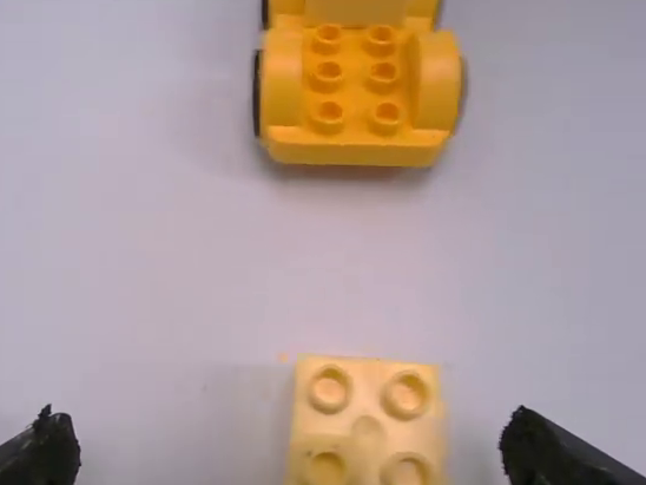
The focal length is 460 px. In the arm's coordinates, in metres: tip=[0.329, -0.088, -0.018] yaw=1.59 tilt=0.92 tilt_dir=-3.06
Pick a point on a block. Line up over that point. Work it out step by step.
Block: at (366, 457)
Spot straight below the gripper: (281, 440)
Offset right in the picture ≈ 0.017 m
Offset up in the picture ≈ -0.004 m
Picture right, in the arm's axes = (cos(yaw), sin(yaw)) = (cos(1.59), sin(1.59)) = (-0.019, 1.000)
Picture up, in the arm's axes = (-sin(yaw), cos(yaw)) = (-1.000, -0.019)
Move = offset right * picture right + offset up * picture up = 0.017 * (-0.019, 1.000) + (-0.004) * (-1.000, -0.019) = (0.004, 0.017) m
Target = tip + move = (0.329, -0.088) + (0.004, 0.017) = (0.333, -0.071) m
Distance to move = sqrt(0.004^2 + 0.017^2) = 0.017 m
Lined up before the move (within 0.02 m)? 0.017 < 0.02, so yes
